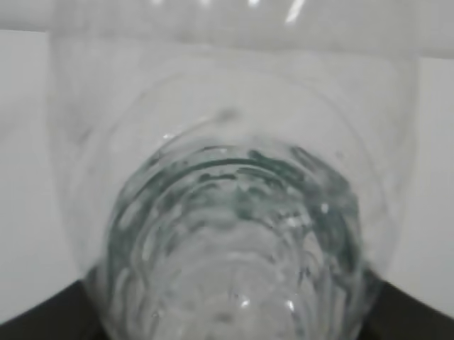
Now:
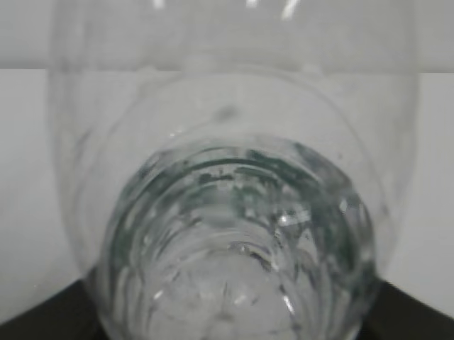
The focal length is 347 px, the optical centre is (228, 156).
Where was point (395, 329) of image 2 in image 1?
on the gripper
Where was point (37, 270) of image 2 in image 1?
out of view
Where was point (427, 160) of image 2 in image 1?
out of view
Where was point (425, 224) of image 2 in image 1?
out of view
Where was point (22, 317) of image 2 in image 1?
on the gripper
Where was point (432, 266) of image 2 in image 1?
out of view
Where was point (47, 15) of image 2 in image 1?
out of view
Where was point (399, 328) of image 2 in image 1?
on the gripper
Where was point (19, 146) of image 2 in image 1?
out of view
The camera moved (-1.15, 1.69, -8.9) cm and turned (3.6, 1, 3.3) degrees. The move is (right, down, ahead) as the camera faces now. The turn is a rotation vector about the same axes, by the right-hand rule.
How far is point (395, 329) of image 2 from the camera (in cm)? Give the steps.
In image 1: it moves with the camera, so can't triangulate
Depth ≈ 6.0 cm
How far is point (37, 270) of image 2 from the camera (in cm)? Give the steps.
In image 1: out of view, so can't triangulate
Depth ≈ 26.8 cm
